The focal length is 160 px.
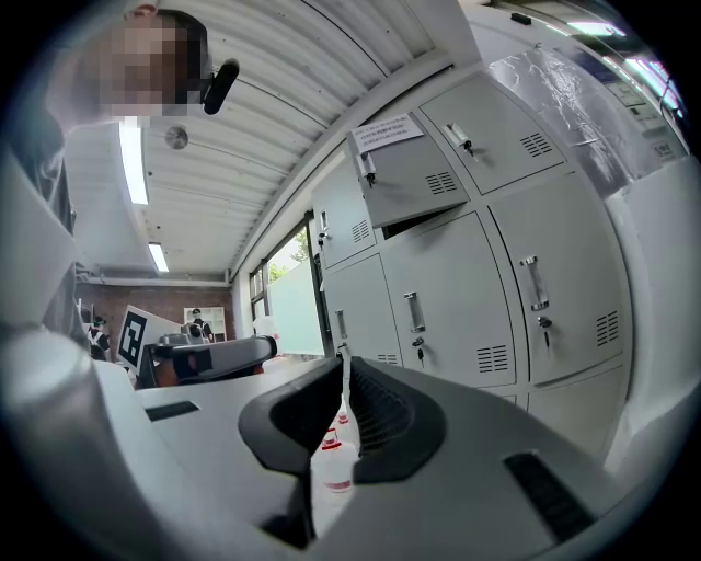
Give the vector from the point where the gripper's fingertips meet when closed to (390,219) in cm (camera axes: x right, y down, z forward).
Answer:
(10.8, -19.7, 29.1)

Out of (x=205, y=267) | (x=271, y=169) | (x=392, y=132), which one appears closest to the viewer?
(x=392, y=132)

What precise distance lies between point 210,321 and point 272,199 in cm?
341.8

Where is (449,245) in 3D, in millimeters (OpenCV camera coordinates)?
(249, -77, 374)

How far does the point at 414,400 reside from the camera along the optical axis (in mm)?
58

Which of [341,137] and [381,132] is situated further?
[341,137]

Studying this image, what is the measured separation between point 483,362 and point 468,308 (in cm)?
13.6

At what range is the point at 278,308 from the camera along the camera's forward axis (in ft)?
9.135

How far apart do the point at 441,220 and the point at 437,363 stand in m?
0.374

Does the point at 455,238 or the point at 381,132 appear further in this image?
the point at 381,132

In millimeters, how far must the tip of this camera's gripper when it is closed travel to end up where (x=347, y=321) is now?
501

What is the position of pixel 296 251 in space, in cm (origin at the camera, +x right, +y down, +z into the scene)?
(-86.7, -40.4, 255.3)

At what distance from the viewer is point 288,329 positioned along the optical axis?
255.8 centimetres

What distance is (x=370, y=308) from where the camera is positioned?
53.0 cm

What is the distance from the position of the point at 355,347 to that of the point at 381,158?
2.085ft

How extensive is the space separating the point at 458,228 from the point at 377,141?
37.7 cm

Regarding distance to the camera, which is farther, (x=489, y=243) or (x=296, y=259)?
(x=296, y=259)

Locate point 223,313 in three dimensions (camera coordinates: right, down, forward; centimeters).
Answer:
(-320.5, 94.7, 353.4)

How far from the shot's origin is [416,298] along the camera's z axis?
42.7 centimetres

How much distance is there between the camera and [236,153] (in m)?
1.285

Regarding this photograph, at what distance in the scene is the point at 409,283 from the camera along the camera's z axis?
1.462 ft

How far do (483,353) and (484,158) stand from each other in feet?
1.596

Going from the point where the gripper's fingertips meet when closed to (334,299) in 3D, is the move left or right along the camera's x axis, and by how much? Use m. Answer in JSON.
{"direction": "left", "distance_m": 0.056}

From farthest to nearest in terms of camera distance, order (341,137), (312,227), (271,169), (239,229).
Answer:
(239,229) > (312,227) > (271,169) > (341,137)

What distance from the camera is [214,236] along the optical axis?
97.10 inches

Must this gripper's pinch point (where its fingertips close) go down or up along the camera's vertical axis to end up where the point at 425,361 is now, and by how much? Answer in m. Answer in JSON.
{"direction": "down", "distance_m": 0.176}

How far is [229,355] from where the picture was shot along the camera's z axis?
0.122 m
